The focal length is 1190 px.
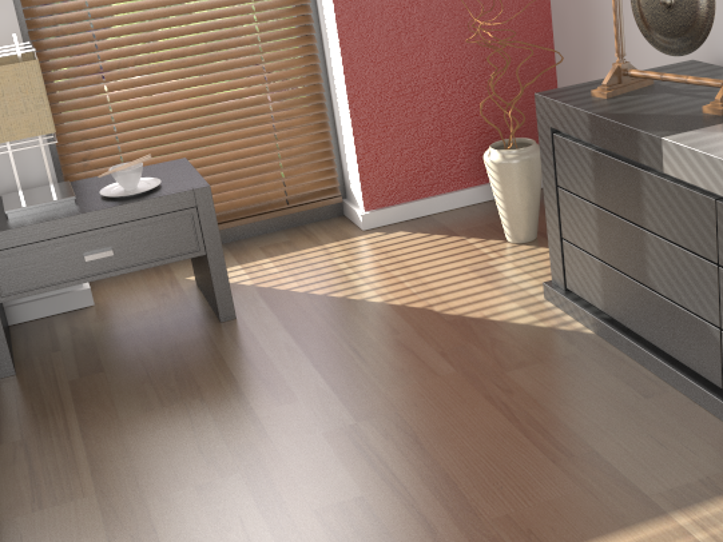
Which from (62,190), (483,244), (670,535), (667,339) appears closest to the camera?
(670,535)

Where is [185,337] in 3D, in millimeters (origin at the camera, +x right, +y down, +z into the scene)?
(-520, 196, 3537)

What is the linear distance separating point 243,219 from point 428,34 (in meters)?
0.93

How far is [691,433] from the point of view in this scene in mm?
2576

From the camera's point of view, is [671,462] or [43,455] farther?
[43,455]

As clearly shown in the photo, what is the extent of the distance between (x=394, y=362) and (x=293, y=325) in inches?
18.1

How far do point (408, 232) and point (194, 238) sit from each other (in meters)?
0.91

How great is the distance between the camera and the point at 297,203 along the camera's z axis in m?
4.32

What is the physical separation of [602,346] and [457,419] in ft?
1.64

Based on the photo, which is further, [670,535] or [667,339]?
[667,339]

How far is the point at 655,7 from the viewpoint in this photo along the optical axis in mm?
2878

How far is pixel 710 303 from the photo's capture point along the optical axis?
2.57 metres

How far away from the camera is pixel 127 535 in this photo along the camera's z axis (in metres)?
2.54

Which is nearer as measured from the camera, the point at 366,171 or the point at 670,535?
the point at 670,535

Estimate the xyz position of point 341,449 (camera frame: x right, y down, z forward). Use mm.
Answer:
(-46, 414, 2750)

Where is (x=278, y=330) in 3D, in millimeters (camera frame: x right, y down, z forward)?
(-241, 174, 3479)

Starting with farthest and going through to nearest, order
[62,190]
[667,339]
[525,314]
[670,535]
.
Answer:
[62,190] → [525,314] → [667,339] → [670,535]

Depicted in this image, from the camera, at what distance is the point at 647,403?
8.96ft

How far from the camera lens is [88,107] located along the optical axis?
13.4 ft

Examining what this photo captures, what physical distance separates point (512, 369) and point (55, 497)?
1146 millimetres

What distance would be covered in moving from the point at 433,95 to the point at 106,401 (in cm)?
167

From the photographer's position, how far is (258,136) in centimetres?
423

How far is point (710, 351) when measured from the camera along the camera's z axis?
262 centimetres
